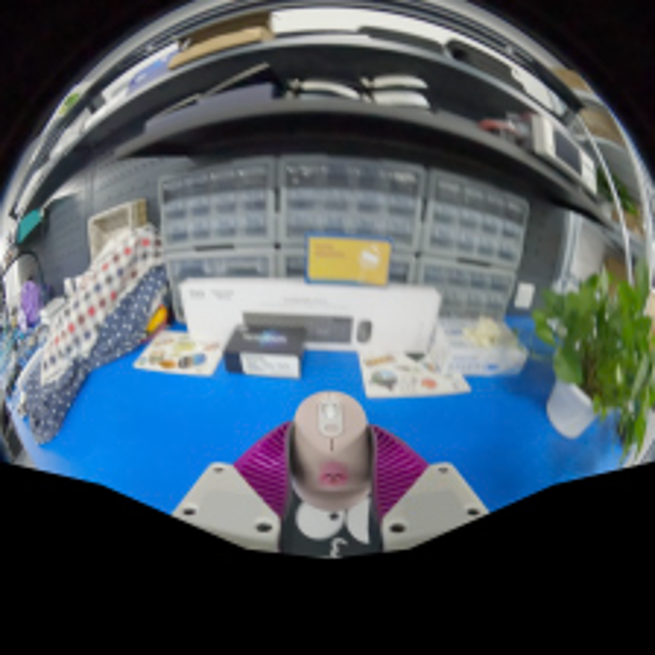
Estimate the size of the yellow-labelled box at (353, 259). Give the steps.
Physical span ≈ 14.2 cm
Edge pixels: (307, 257), (386, 261)
Span in pixels = √((386 - 307)² + (261 - 257)²) = 79 px
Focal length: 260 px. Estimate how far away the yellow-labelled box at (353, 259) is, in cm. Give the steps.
Distance from the camera = focal length × physical span / span in pixels = 260 × 14.2 / 79 = 46.7 cm
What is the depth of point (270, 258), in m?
0.514
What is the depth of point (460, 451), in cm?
31.4
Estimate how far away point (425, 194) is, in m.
0.439
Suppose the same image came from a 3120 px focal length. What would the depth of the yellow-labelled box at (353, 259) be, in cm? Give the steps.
Distance from the camera = focal length × physical span / span in pixels = 3120 × 14.2 / 79 = 560.8 cm
